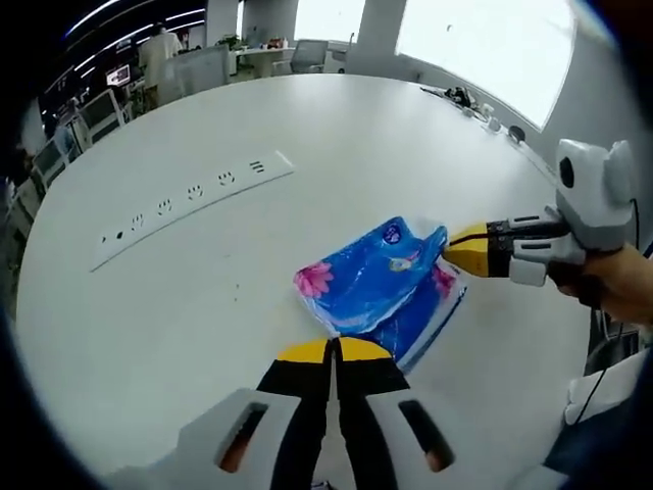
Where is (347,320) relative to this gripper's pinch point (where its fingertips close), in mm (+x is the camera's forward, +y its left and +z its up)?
(4, -11, 2)

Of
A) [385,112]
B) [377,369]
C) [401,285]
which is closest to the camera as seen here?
[377,369]

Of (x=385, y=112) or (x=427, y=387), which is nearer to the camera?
(x=427, y=387)

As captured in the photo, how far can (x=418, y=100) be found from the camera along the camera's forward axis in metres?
0.629

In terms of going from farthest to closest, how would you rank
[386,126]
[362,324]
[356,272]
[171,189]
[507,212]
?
1. [386,126]
2. [507,212]
3. [171,189]
4. [356,272]
5. [362,324]

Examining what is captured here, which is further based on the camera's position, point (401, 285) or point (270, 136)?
point (270, 136)

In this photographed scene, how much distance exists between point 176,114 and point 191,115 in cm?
7.7

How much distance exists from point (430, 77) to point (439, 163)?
6.941 ft

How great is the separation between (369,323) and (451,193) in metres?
0.244

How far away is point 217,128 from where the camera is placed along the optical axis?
1.015 feet

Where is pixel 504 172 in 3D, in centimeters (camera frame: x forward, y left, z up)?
(39.5, -43.2, 17.8)

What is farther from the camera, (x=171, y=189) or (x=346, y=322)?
(x=171, y=189)

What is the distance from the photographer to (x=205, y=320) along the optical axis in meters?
0.136

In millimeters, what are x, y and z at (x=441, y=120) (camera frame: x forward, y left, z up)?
(512, -322, 364)

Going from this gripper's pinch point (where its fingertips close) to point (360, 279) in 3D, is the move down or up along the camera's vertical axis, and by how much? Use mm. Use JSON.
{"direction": "up", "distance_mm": 22}

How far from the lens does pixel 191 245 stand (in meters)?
0.171

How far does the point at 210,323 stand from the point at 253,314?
3.6 cm

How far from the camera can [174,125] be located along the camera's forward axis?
32.3 cm

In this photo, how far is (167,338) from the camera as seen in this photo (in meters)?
0.119

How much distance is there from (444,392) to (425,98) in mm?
974

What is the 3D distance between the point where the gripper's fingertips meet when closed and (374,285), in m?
0.049

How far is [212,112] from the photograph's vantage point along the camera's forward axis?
0.357 meters

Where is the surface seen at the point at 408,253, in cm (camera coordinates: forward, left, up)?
(17.3, -6.3, -0.9)

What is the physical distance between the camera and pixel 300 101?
0.417 metres

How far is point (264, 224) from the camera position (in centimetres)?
19.7

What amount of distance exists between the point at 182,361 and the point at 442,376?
0.202m

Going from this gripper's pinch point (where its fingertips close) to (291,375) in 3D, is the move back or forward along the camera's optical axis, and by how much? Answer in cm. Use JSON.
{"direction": "back", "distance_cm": 5.2}
